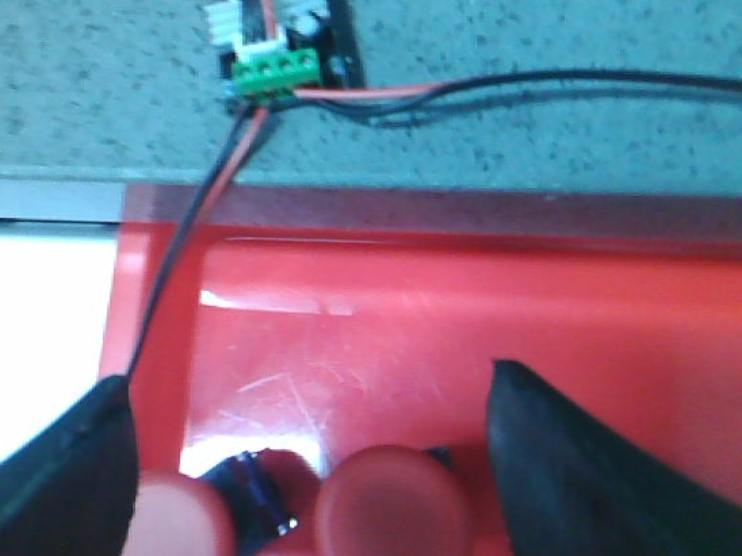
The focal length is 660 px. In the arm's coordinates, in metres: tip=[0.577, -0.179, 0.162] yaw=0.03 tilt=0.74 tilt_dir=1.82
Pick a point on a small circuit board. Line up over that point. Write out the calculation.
Small circuit board: at (310, 50)
Spot straight below the gripper: (359, 439)
Gap right in the image ≈ -0.002 m
Gap up in the image ≈ 0.091 m
Image right, in the arm's axes = (cos(yaw), sin(yaw)) = (cos(0.03), sin(0.03)) = (1.000, 0.030)
Image up, in the arm's axes = (-sin(yaw), cos(yaw)) = (-0.030, 1.000)
Move = gap right × image right + gap up × image up = -0.002 × (1.000, 0.030) + 0.091 × (-0.030, 1.000) = (-0.005, 0.091) m
Goal = tip + move = (0.577, -0.179) + (-0.005, 0.091) = (0.572, -0.088) m
Distance to move = √((-0.005)² + 0.091²) = 0.091 m
Already lined up (within 0.02 m)? 0.091 ≥ 0.02, so no
